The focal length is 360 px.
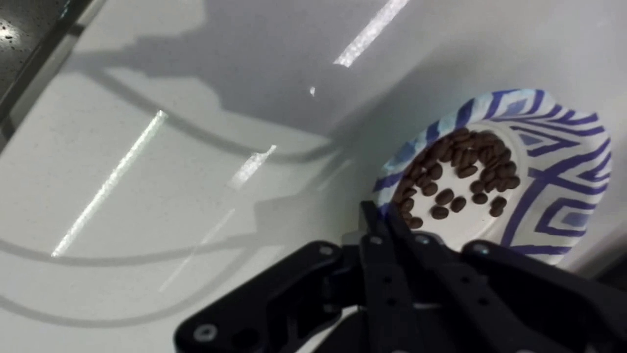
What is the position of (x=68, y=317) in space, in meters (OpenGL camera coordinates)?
(-0.133, -0.075, -0.194)

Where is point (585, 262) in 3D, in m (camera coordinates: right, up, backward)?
(0.239, -0.074, -0.319)

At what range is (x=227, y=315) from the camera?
92mm

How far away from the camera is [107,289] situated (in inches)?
7.52

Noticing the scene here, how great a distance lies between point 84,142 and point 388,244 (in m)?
0.130

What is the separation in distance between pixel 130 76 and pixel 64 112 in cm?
3.0

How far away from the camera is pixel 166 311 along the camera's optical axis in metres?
0.211

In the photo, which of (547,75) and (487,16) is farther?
(547,75)

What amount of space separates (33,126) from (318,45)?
0.391ft

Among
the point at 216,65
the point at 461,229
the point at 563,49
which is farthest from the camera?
the point at 461,229

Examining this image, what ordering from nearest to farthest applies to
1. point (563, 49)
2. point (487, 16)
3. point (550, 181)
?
point (487, 16)
point (563, 49)
point (550, 181)

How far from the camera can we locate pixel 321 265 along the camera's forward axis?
0.112 m

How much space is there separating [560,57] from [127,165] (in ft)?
0.746

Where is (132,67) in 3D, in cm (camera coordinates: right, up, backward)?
(-7.2, 4.4, -14.0)

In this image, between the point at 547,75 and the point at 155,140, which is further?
the point at 547,75

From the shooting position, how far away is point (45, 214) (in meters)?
0.161

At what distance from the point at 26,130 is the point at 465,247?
6.76 inches

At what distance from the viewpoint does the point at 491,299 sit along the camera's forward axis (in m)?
0.090

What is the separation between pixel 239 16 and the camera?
14.2 cm

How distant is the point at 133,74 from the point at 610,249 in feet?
1.283

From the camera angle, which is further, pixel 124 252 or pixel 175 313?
pixel 175 313

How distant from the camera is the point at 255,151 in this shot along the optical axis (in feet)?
0.571

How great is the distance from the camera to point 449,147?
0.198m
